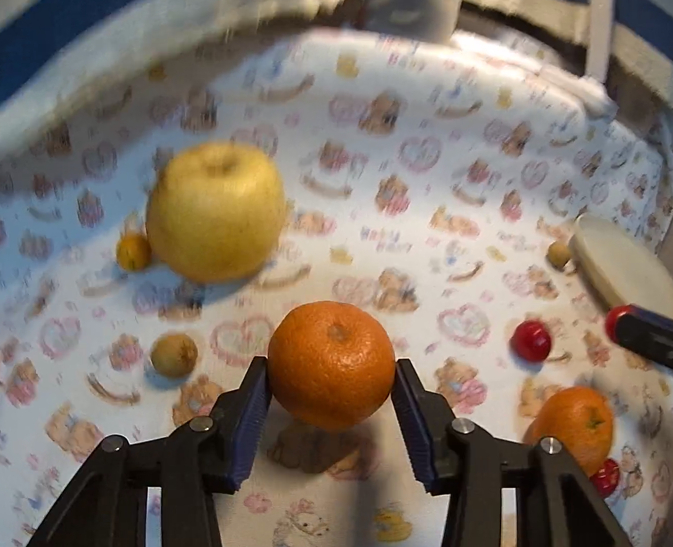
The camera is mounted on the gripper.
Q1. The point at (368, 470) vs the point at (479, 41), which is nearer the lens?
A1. The point at (368, 470)

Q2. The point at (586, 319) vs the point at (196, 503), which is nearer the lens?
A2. The point at (196, 503)

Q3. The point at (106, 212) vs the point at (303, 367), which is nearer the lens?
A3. The point at (303, 367)

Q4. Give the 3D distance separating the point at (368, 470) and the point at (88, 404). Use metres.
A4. About 0.15 m

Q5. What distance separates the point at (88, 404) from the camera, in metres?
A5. About 0.12 m

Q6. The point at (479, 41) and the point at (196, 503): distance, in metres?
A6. About 0.36 m

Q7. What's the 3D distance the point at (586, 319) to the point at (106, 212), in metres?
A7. About 0.41 m

